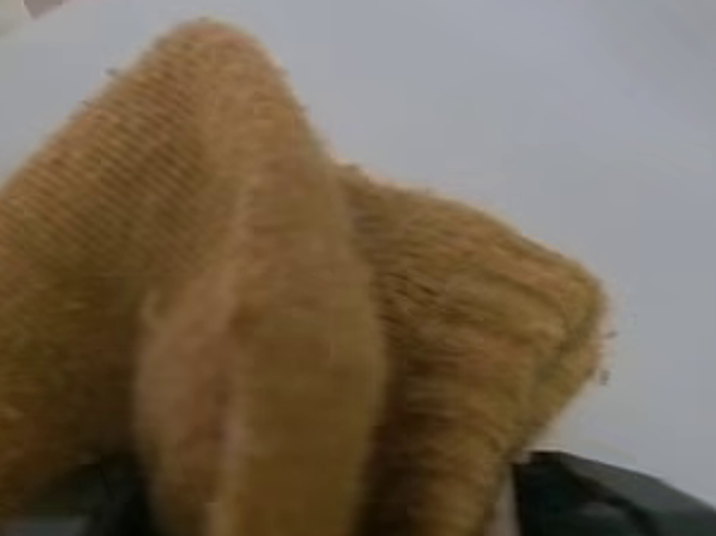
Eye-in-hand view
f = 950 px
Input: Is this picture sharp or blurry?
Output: Rather blurry
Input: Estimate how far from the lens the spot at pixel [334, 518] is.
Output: Close to 2.8 in.
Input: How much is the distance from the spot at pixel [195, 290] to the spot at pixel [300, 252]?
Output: Roughly 0.4 in in a straight line.
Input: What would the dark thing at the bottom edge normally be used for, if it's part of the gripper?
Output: Gripping and holding things
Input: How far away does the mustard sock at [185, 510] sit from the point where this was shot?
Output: Roughly 2.8 in.
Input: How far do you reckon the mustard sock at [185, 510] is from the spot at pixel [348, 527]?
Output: Around 0.5 in, point to point.
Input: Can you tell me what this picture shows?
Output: A blurry close-up of a bunched-up, mustard-brown knitted fabric item, possibly a sock, against a plain pale grey surface, with dark gripper-like parts at the bottom edge.
